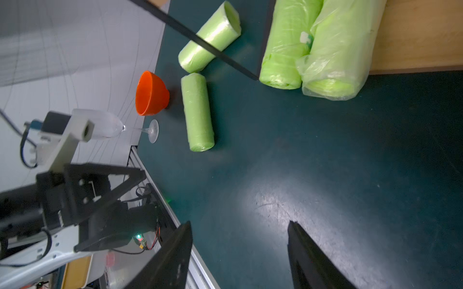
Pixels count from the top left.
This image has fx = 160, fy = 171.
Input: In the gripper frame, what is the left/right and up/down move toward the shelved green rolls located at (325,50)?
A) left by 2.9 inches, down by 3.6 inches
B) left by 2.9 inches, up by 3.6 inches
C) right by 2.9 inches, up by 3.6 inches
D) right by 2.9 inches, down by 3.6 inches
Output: C)
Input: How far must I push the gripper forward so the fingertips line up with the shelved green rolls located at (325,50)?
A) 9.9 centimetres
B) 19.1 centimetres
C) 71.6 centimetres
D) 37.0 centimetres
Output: A)
